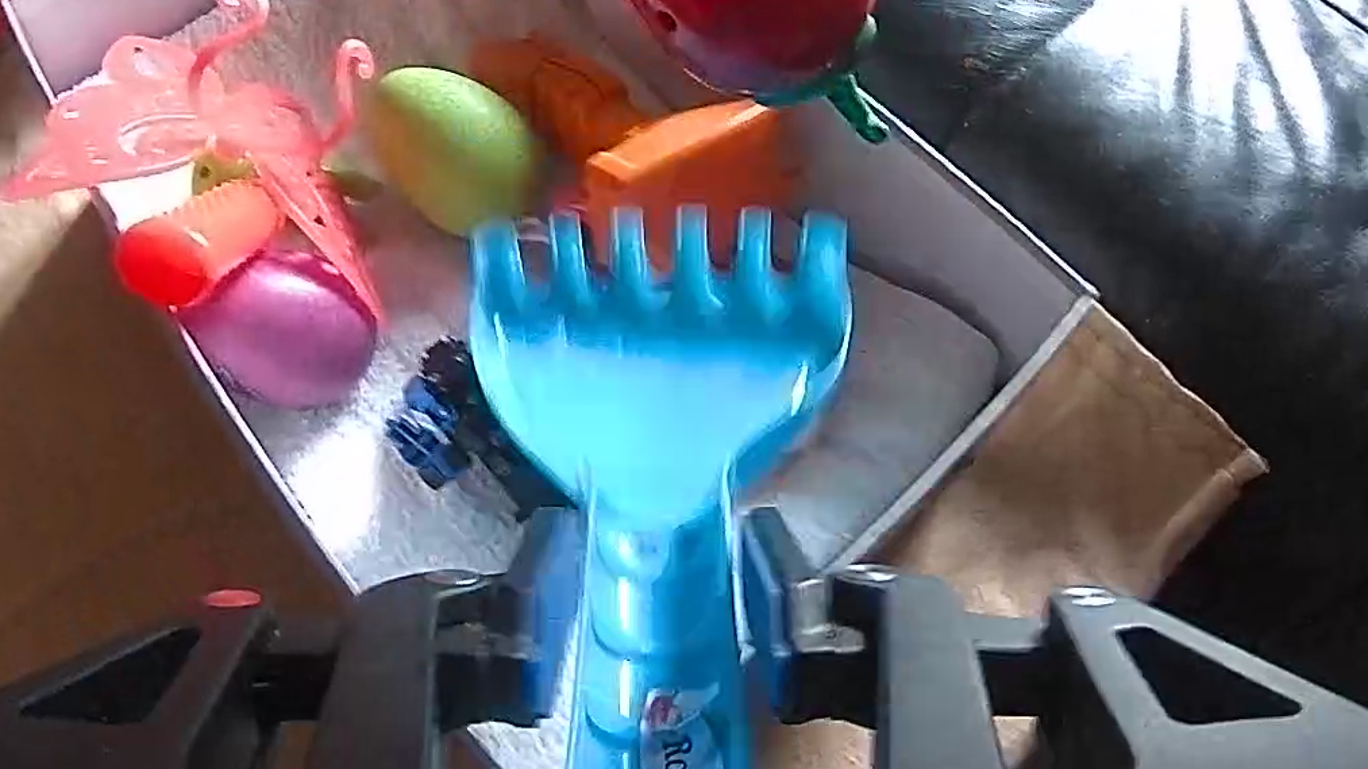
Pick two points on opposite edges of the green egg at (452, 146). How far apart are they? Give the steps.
True size ≈ 4.6 cm
Endpoints: (405, 195), (501, 98)
Size in the image = √((501 - 405)² + (195 - 98)²) = 136 px
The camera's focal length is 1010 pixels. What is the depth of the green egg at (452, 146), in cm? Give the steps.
Depth = focal length × true size / size in the image = 1010 × 4.6 / 136 = 34.2 cm
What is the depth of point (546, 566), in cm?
11.6
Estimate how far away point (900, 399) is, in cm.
30.6
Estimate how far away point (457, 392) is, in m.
0.304
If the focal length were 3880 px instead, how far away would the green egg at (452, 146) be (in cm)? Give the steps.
Depth = focal length × true size / size in the image = 3880 × 4.6 / 136 = 131.2 cm
